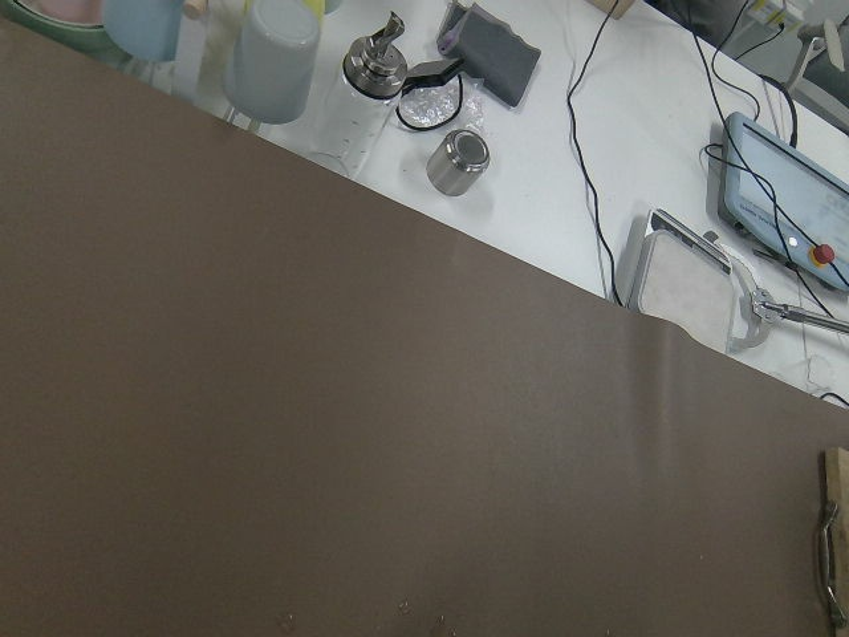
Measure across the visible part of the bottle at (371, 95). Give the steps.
True size ≈ 5.0 cm
Edge pixels: (338, 80), (395, 106)
Apparent size = √((395 - 338)² + (106 - 80)²) = 63 px
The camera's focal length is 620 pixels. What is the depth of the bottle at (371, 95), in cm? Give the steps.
Depth = focal length · true size / apparent size = 620 · 5.0 / 63 = 49.2 cm
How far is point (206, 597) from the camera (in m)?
0.37
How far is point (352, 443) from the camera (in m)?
0.44
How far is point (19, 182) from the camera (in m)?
0.41
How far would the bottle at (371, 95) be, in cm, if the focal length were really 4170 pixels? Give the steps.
Depth = focal length · true size / apparent size = 4170 · 5.0 / 63 = 331.0 cm
